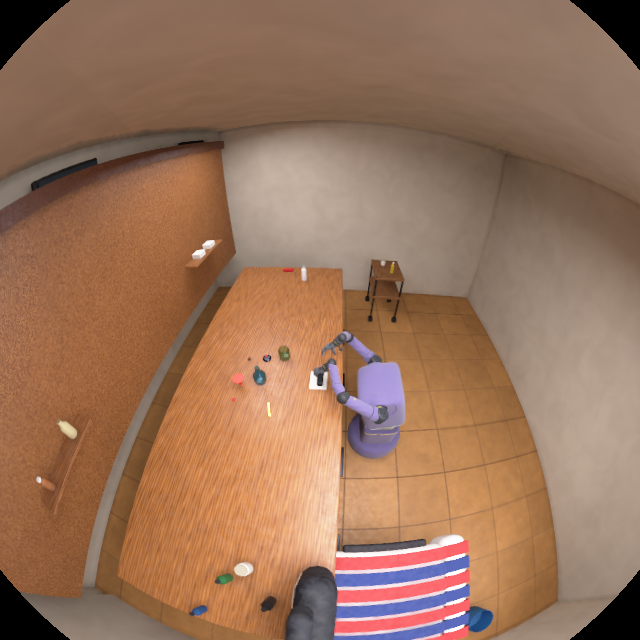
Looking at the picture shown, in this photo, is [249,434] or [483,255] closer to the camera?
[249,434]

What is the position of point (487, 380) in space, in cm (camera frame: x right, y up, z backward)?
(245.1, -88.5, -292.4)

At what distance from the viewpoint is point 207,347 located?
7.366 ft

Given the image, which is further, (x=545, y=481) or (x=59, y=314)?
(x=545, y=481)

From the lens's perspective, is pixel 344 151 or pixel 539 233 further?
pixel 344 151

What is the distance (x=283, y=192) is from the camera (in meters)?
3.491

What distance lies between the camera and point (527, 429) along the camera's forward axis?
2230mm

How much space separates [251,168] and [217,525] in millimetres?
4287

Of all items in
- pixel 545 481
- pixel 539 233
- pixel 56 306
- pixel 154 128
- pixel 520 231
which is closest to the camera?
pixel 56 306

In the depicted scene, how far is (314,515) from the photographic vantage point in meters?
1.167

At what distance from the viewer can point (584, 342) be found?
152.6 centimetres

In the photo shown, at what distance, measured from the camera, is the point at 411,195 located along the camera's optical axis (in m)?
3.348

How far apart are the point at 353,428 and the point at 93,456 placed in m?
2.397

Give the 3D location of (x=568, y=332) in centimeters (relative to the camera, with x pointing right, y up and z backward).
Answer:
(290.0, -14.6, -179.5)

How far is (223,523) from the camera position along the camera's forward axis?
3.535 feet

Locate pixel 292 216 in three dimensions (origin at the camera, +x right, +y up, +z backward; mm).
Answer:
(-452, 1700, -3757)

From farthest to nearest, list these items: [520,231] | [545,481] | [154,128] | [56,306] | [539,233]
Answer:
[520,231], [539,233], [545,481], [154,128], [56,306]

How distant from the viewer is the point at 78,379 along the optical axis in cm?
102.7

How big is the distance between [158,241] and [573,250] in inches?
175.48

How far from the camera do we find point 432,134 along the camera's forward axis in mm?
2639

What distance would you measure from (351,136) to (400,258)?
2242 mm

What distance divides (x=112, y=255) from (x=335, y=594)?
2.462 metres

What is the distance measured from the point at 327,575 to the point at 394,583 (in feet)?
1.851
